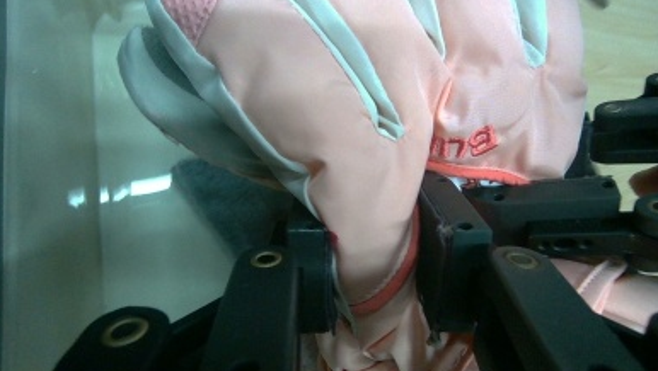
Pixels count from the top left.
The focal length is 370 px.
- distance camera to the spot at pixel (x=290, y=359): 0.049 m
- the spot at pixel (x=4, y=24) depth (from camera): 0.092 m
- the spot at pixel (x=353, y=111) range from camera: 0.074 m
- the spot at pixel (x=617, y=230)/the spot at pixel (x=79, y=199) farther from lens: The spot at pixel (x=79, y=199)
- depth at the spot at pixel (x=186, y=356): 0.063 m
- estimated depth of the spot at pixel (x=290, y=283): 0.065 m
